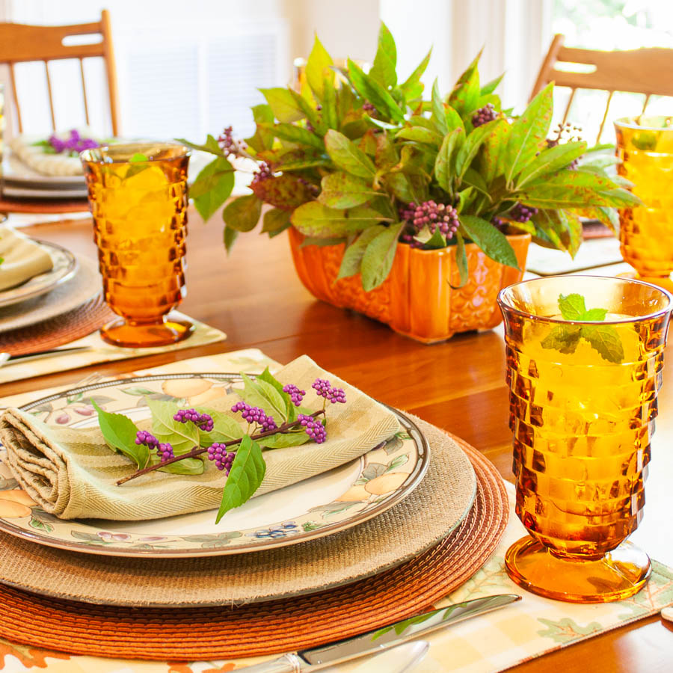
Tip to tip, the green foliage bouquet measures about 325mm.
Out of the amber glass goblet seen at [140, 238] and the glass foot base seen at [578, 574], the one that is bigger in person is the amber glass goblet.
